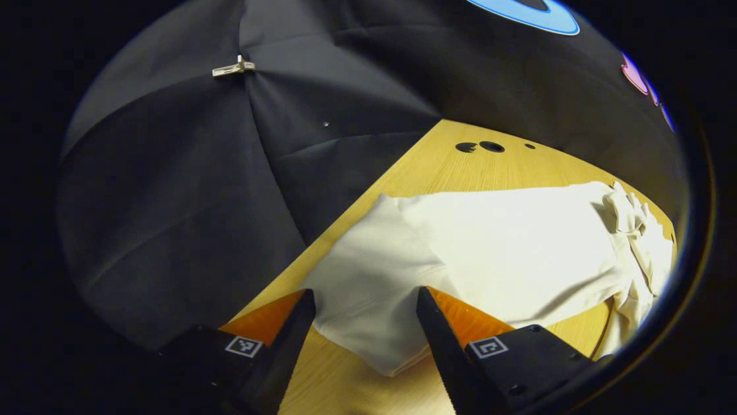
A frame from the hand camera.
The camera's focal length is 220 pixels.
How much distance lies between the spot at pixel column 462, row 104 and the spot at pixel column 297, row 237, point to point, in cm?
About 58.5cm apart.

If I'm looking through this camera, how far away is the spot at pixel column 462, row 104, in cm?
About 42.0cm.

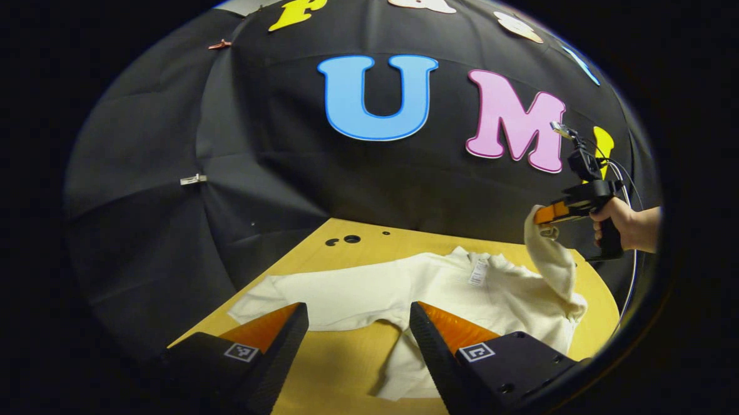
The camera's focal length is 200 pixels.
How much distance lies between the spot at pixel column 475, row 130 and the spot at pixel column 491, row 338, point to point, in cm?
About 55.3cm apart.

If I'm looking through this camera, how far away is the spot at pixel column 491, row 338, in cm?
About 7.4cm.

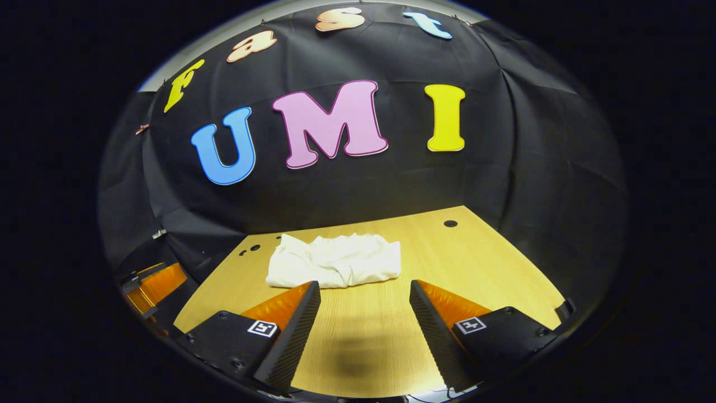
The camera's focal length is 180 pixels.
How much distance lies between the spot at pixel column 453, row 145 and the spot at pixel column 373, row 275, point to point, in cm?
About 61.9cm apart.

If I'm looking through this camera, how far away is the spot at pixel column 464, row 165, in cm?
About 66.6cm.

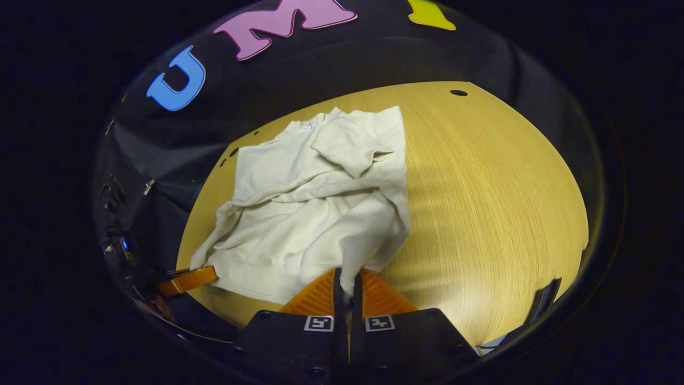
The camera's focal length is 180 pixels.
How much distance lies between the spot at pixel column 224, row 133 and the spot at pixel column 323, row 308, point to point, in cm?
About 88.0cm apart.

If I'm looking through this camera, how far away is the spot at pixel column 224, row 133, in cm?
About 62.2cm.

